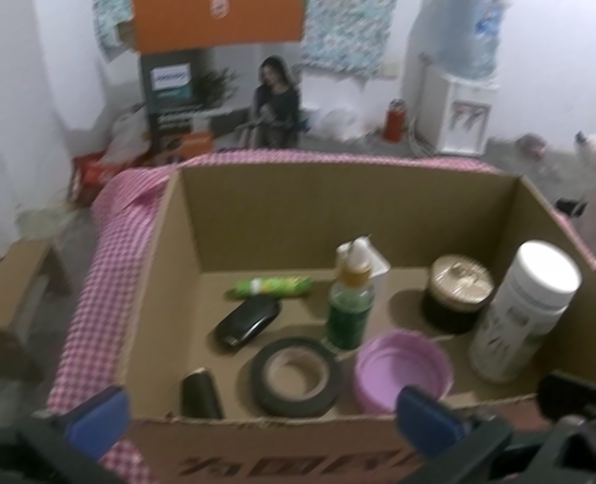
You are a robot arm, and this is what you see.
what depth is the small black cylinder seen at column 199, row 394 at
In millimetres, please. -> ~259 millimeters.
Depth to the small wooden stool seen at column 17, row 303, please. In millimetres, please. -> ~706 millimeters.
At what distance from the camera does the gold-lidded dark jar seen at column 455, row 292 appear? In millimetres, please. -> ~319 millimeters.
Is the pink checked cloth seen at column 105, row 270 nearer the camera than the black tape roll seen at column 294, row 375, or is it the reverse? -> The black tape roll.
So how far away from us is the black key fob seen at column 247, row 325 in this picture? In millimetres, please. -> ~316 millimeters.
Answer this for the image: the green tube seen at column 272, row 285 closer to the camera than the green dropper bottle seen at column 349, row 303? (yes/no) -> No.
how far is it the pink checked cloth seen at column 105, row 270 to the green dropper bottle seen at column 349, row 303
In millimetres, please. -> ~239 millimeters.
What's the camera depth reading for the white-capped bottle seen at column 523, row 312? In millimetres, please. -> ~249 millimeters.
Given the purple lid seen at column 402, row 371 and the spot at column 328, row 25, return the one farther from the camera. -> The spot at column 328, row 25.
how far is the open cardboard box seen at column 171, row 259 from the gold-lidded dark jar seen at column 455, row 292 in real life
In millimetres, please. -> ~222 millimeters.
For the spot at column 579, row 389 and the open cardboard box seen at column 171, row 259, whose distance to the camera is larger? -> The open cardboard box seen at column 171, row 259.
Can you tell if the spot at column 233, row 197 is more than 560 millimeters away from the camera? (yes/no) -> No.
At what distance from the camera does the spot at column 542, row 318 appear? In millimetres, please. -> ~242 millimeters.
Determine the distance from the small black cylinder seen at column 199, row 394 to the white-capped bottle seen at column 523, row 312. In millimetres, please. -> ~230 millimeters.
